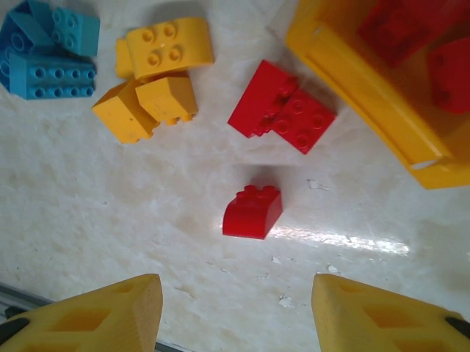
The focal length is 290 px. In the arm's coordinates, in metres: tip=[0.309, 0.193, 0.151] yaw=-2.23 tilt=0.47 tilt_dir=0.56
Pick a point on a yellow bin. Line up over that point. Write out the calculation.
Yellow bin: pixel (428, 137)
Where the gripper would land: (316, 176)
Offset right in the picture ≈ 0.060 m
Offset up in the picture ≈ 0.040 m
Picture right, in the arm's axes = (cos(yaw), sin(yaw)) = (cos(-2.23), sin(-2.23)) = (-0.612, -0.790)
Picture up, in the arm's axes = (-sin(yaw), cos(yaw)) = (0.790, -0.612)
Move = offset right × picture right + offset up × picture up = 0.060 × (-0.612, -0.790) + 0.040 × (0.790, -0.612) = (-0.005, -0.072) m
Target = tip + move = (0.309, 0.193) + (-0.005, -0.072) = (0.304, 0.121) m
Length of the move = √((-0.005)² + (-0.072)²) = 0.072 m
Lined up before the move (within 0.02 m)? 0.072 ≥ 0.02, so no
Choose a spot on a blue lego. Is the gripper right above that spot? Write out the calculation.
Blue lego: pixel (76, 31)
Where the gripper would land: (316, 176)
Offset right in the picture ≈ -0.204 m
Offset up in the picture ≈ 0.111 m
Picture right, in the arm's axes = (cos(yaw), sin(yaw)) = (cos(-2.23), sin(-2.23)) = (-0.612, -0.790)
Picture up, in the arm's axes = (-sin(yaw), cos(yaw)) = (0.790, -0.612)
Move = offset right × picture right + offset up × picture up = -0.204 × (-0.612, -0.790) + 0.111 × (0.790, -0.612) = (0.213, 0.093) m
Target = tip + move = (0.309, 0.193) + (0.213, 0.093) = (0.522, 0.286) m
Length of the move = √(0.213² + 0.093²) = 0.232 m
Lined up (within 0.02 m)? 0.232 ≥ 0.02, so no
